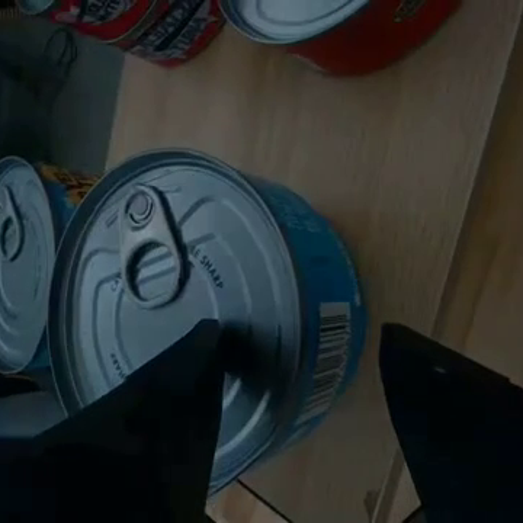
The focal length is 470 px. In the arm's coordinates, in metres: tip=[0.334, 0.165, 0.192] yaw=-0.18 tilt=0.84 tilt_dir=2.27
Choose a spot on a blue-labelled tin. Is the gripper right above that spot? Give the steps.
Blue-labelled tin: at (199, 304)
Going straight down, the gripper lands at: (311, 347)
Offset right in the picture ≈ -0.026 m
Offset up in the picture ≈ 0.010 m
Picture right, in the arm's axes = (cos(yaw), sin(yaw)) = (cos(-0.18), sin(-0.18)) = (0.984, -0.179)
Picture up, in the arm's axes = (-sin(yaw), cos(yaw)) = (0.179, 0.984)
Move = offset right × picture right + offset up × picture up = -0.026 × (0.984, -0.179) + 0.010 × (0.179, 0.984) = (-0.024, 0.014) m
Goal = tip + move = (0.334, 0.165) + (-0.024, 0.014) = (0.310, 0.179) m
Length of the move = √((-0.024)² + 0.014²) = 0.028 m
Lined up (within 0.02 m)? 0.028 ≥ 0.02, so no
